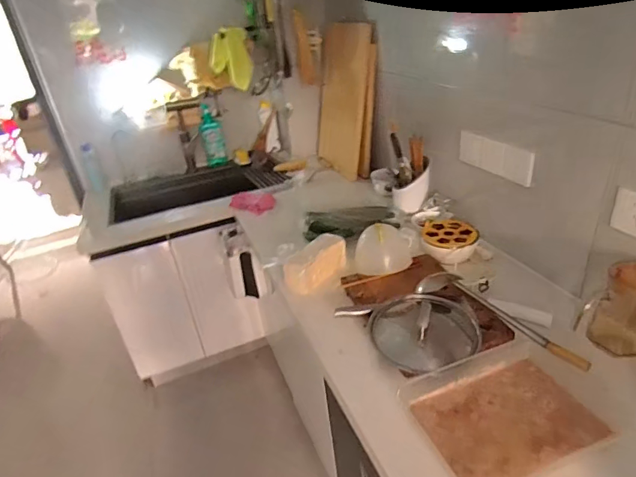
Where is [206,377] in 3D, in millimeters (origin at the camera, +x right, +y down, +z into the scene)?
(-515, 639, 2026)

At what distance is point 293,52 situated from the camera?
181.5 cm

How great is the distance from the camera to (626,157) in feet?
2.72

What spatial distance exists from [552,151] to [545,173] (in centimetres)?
5.6

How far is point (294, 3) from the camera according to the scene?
1.71 meters

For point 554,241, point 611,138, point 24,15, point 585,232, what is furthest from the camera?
point 24,15

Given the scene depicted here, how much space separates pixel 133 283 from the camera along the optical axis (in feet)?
5.90

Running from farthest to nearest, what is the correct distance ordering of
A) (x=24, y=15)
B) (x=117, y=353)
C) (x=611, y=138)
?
1. (x=117, y=353)
2. (x=24, y=15)
3. (x=611, y=138)

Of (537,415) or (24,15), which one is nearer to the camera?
(537,415)

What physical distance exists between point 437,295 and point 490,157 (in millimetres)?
413

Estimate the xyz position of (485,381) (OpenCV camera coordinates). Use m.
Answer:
(0.313, 0.268, 0.823)

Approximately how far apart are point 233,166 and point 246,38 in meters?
0.59

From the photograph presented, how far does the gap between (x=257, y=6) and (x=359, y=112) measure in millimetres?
554

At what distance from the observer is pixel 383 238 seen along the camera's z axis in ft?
3.69

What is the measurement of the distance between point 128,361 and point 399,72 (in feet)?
6.00

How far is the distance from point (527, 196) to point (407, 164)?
0.37 metres

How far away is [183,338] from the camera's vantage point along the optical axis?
196.9 cm

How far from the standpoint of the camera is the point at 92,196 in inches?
75.22

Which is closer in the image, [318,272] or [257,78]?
[318,272]

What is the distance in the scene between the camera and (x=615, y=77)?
808 mm

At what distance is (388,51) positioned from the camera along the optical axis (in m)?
2.11

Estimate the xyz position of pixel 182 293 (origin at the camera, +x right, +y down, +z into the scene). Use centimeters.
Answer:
(-59.0, 24.2, 192.0)

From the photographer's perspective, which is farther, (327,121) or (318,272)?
(327,121)
